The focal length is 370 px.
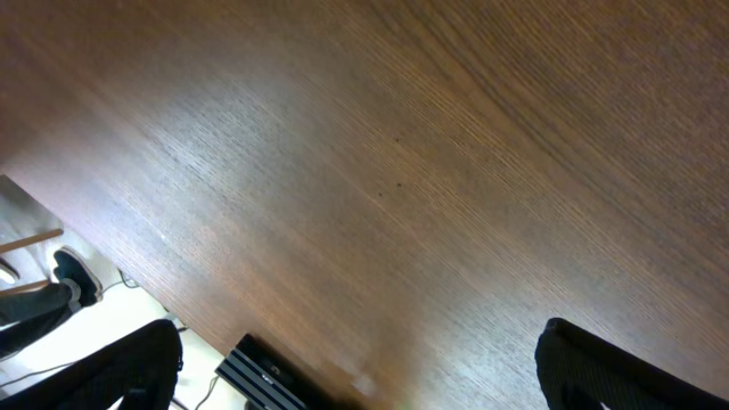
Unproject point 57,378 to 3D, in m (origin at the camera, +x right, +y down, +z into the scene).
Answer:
(-0.054, 0.030, 0.064)

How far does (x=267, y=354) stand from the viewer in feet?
1.282

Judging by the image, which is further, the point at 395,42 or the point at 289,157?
the point at 289,157

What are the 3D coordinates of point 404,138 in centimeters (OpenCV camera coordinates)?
(2.7, -4.7, 25.7)

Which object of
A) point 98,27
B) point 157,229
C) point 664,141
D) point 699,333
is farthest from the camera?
point 157,229

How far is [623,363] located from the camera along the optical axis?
0.223 feet

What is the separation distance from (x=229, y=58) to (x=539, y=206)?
0.805ft

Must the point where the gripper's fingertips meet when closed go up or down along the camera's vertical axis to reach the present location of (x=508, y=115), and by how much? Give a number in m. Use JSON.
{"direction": "up", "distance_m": 0.091}

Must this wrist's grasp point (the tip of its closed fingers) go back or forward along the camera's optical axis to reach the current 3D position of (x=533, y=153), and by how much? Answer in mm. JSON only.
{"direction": "forward", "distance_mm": 139}

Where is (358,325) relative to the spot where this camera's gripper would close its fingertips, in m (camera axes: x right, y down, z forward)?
(-0.006, 0.074, 0.240)

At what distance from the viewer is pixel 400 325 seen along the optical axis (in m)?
0.321

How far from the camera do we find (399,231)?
0.286 meters

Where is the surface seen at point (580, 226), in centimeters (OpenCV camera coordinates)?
(14.2, 1.3, 24.3)

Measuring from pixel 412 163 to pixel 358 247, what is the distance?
0.282 ft

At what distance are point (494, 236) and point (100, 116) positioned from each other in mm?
358

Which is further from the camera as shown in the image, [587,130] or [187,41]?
[187,41]

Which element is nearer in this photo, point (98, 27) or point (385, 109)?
point (385, 109)

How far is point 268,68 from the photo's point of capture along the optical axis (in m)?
0.268

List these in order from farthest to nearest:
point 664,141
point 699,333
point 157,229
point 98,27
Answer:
point 157,229 → point 98,27 → point 699,333 → point 664,141

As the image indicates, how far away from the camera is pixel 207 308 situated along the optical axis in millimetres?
393

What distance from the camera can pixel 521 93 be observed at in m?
0.224

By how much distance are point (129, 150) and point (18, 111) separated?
13.7cm

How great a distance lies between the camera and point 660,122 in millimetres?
208

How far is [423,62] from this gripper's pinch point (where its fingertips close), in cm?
19.1

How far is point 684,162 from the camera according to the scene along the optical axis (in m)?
0.212

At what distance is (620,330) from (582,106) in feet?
0.539

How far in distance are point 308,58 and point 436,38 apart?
89mm
